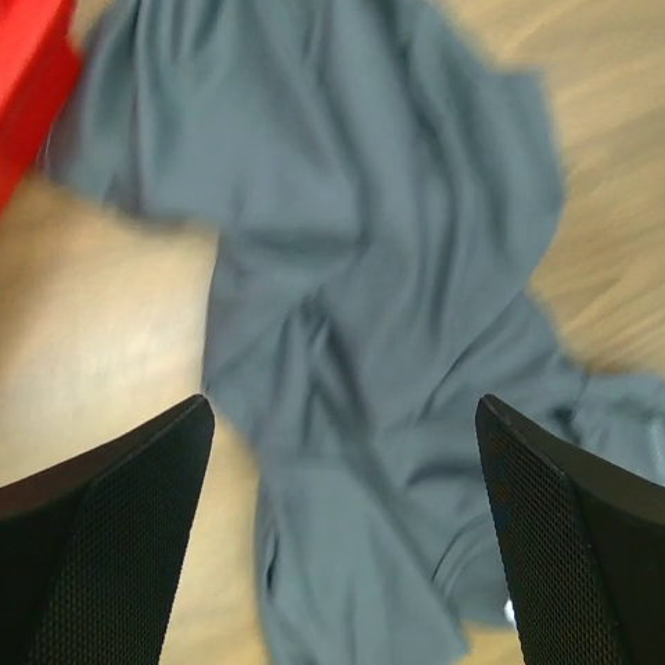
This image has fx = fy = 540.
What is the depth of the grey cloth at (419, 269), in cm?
30.0
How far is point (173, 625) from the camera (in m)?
0.289
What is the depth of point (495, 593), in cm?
31.7
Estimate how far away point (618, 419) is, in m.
0.322
